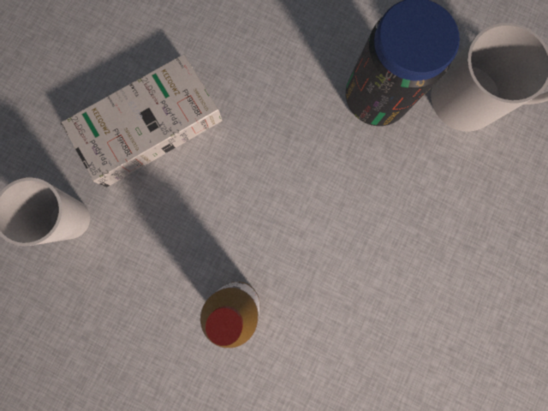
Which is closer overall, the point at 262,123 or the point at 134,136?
the point at 134,136

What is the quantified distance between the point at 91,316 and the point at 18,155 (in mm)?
217

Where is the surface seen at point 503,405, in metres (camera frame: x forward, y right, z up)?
(0.447, 0.266, -0.232)

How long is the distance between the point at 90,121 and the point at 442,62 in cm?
37.6

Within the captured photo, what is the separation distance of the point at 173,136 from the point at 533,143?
44.5 cm

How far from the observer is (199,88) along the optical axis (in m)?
0.45

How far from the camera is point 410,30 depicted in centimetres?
35.5

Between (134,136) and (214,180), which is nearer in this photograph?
(134,136)

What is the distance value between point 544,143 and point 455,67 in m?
0.17

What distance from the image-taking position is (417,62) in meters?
0.35

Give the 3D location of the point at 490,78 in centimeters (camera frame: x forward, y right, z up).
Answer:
(49.4, 27.7, 16.3)

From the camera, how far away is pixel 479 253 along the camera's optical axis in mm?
469

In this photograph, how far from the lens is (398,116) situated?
45.2cm

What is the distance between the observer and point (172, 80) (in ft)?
1.48

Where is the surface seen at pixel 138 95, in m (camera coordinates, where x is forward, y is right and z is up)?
(0.446, -0.157, 0.127)

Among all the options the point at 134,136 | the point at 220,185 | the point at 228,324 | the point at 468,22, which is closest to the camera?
the point at 228,324

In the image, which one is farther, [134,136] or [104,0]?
[104,0]

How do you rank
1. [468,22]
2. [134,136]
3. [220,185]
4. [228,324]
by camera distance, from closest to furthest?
[228,324] < [134,136] < [220,185] < [468,22]

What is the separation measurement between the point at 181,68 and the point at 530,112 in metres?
0.44

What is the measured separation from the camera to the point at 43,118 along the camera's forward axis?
0.48 metres

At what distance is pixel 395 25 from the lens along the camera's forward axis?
1.166ft

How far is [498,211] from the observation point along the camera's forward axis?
47.6cm

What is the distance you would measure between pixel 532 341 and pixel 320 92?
39.4 centimetres
